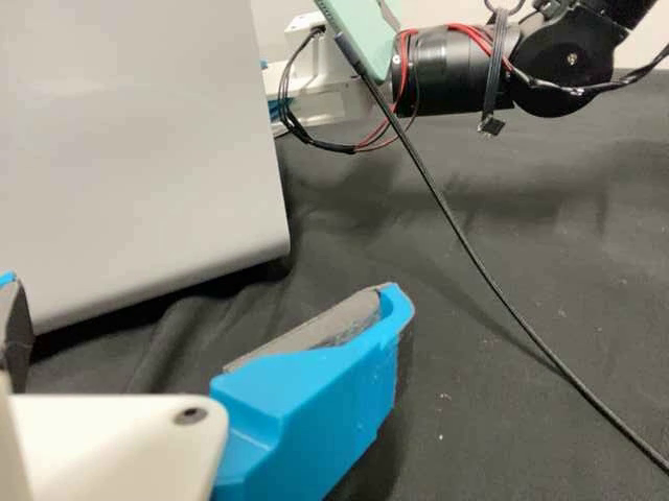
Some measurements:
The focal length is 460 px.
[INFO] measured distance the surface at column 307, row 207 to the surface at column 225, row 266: 5 in
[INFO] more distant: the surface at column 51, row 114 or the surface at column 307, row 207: the surface at column 307, row 207
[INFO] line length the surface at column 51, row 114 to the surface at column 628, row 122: 23 in
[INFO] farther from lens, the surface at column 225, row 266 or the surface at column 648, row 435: the surface at column 225, row 266
